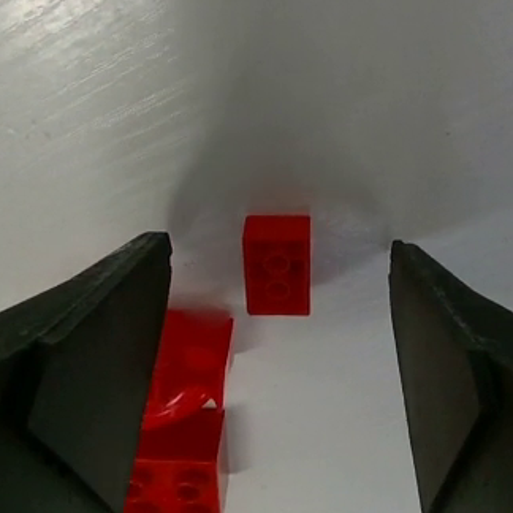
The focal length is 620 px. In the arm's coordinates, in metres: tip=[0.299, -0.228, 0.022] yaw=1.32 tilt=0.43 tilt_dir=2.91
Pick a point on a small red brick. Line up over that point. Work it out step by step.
Small red brick: pixel (276, 263)
Where the gripper would land: (275, 252)
Offset right in the picture ≈ 0.000 m
Offset up in the picture ≈ -0.002 m
Picture right, in the arm's axes = (cos(yaw), sin(yaw)) = (cos(1.32), sin(1.32)) = (0.248, 0.969)
Picture up, in the arm's axes = (-sin(yaw), cos(yaw)) = (-0.969, 0.248)
Move = offset right · picture right + offset up · picture up = 0.000 · (0.248, 0.969) + (-0.002) · (-0.969, 0.248) = (0.002, 0.000) m
Goal = tip + move = (0.299, -0.228) + (0.002, 0.000) = (0.301, -0.228) m
Length of the move = √(0.002² + 0.000²) = 0.002 m
Lined up already (within 0.02 m)? 0.002 < 0.02, so yes
